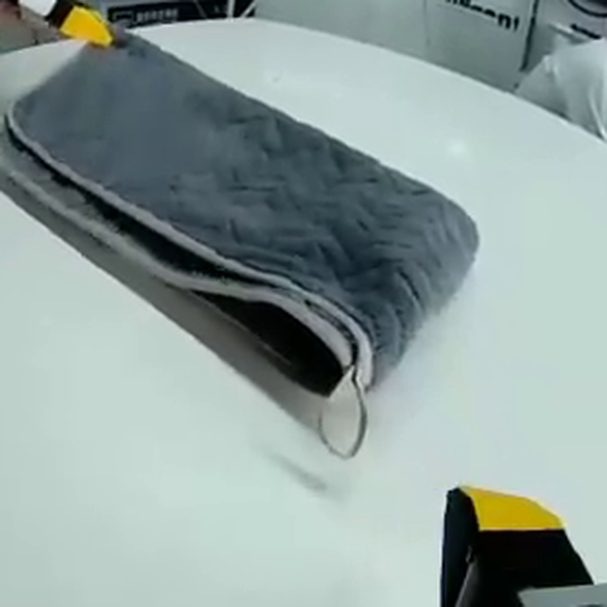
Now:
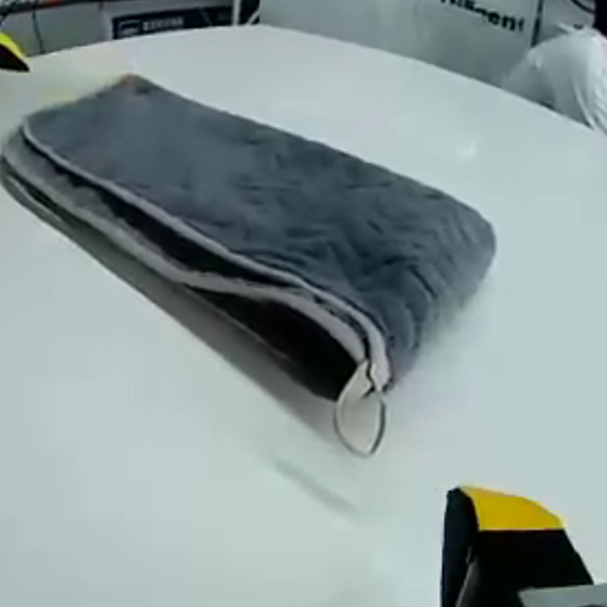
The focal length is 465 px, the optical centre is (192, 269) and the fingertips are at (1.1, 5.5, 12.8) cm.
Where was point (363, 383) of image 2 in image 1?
[349, 387]
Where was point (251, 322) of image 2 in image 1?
[243, 318]
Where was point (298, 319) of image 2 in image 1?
[288, 321]
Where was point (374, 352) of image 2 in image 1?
[361, 355]
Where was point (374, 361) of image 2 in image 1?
[360, 364]
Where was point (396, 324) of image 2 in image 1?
[383, 326]
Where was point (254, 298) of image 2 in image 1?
[243, 298]
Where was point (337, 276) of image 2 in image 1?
[326, 276]
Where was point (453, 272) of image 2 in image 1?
[438, 271]
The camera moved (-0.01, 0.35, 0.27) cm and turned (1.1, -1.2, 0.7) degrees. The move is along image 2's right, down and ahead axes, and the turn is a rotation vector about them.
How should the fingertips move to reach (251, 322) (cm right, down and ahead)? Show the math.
Match in image 1: (243, 318)
Lens distortion: small
Without the rotation = (243, 318) rotated by (-1.1, 1.2, -0.7) degrees = (254, 326)
Shift in y = 326 - 322 = 4 px, too small to triangulate
Depth ≈ 21.0 cm
Right of the camera = (x - centre x) · depth / focal length = (251 - 192) · 21.0 / 465 = 2.7 cm
Down from the camera = (y - centre y) · depth / focal length = (322 - 269) · 21.0 / 465 = 2.4 cm
Offset = (right, down, depth) - fingertips = (2.7, 2.4, 21.0) - (1.1, 5.5, 12.8) = (1.6, -3.1, 8.2) cm
Between the fingers? no
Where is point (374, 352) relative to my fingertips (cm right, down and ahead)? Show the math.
Match in image 1: (361, 355)
Lens distortion: too large to triangulate
Depth ≈ 16.3 cm
Right of the camera ≈ 6.8 cm
Down from the camera ≈ 3.1 cm
Offset = (right, down, depth) - fingertips = (6.8, 3.1, 16.3) - (1.1, 5.5, 12.8) = (5.7, -2.4, 3.5) cm
Between the fingers? no
